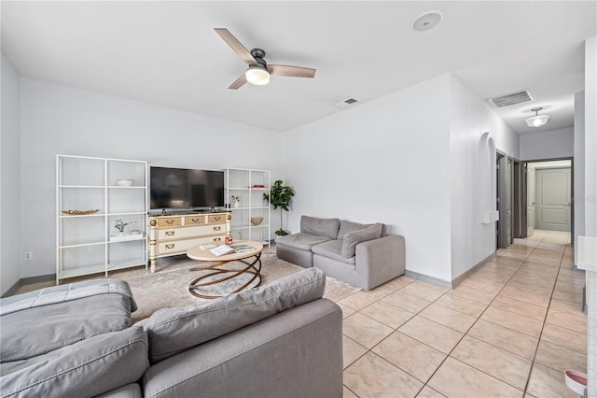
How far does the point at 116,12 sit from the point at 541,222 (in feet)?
37.1

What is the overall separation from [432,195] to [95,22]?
4.23 metres

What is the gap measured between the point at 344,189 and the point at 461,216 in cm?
189

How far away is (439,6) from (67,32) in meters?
3.51

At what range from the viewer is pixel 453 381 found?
1.61m

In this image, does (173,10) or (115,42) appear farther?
(115,42)

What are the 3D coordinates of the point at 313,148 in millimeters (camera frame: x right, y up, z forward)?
(339, 1120, 5219)

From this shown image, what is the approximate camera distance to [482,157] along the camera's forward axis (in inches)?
157

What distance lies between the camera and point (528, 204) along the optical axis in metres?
7.35

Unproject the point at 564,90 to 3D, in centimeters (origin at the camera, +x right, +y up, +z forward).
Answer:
(402, 164, 358)

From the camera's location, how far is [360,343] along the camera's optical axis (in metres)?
2.02

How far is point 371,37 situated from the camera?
94.8 inches

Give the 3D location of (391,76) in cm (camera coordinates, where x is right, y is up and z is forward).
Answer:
(125, 165, 319)

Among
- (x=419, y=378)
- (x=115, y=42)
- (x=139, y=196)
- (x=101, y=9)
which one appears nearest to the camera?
(x=419, y=378)

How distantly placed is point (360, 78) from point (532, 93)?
286cm

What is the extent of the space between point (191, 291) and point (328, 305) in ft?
7.60

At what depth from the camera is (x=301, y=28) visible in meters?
2.28

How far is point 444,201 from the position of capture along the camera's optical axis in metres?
3.17

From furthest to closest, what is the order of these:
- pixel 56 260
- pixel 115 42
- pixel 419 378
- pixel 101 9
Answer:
pixel 56 260 > pixel 115 42 > pixel 101 9 > pixel 419 378

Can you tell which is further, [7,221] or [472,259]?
[472,259]

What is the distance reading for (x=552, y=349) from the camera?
1.92 m

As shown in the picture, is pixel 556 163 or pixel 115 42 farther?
pixel 556 163

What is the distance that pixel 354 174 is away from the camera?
4352 millimetres
